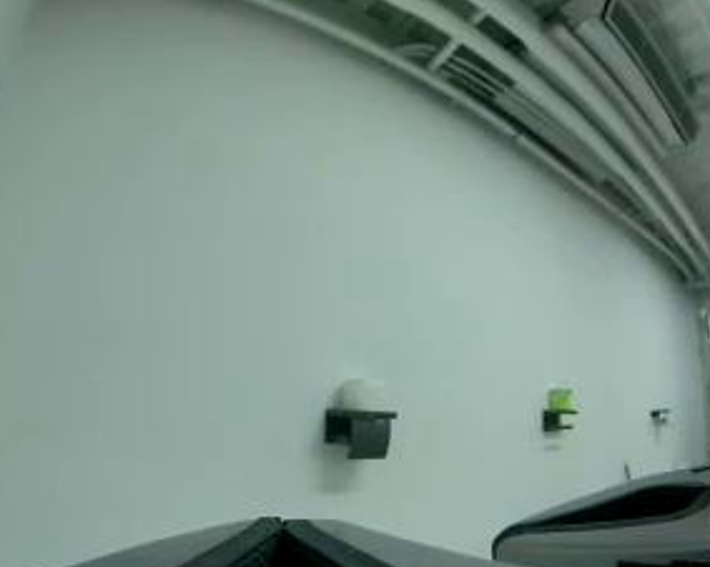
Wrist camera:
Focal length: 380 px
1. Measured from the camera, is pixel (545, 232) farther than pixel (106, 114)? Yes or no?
Yes
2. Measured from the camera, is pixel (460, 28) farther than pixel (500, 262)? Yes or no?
No
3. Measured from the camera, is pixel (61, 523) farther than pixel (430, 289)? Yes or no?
No
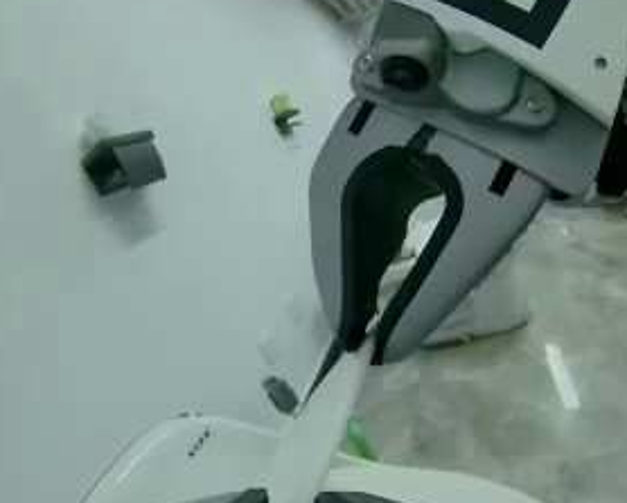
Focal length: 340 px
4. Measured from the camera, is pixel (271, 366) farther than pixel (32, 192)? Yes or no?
Yes
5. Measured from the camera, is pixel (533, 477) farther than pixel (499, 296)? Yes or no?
No
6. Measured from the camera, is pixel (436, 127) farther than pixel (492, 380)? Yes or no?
No
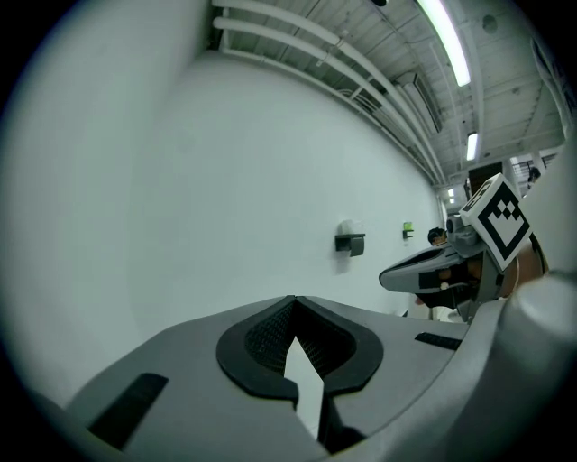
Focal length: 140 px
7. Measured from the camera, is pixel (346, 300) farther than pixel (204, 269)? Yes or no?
Yes
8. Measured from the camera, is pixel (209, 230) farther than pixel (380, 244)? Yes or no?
No
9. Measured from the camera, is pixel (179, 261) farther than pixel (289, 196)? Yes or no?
No
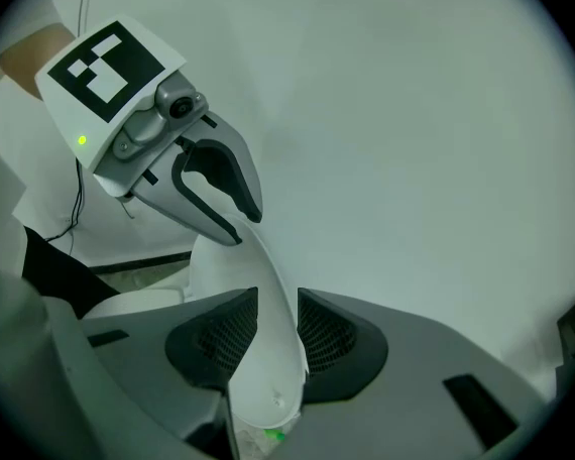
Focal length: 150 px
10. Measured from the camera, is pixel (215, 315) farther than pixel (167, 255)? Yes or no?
No
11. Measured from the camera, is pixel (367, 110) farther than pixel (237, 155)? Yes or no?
Yes
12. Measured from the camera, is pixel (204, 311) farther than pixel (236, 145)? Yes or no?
No
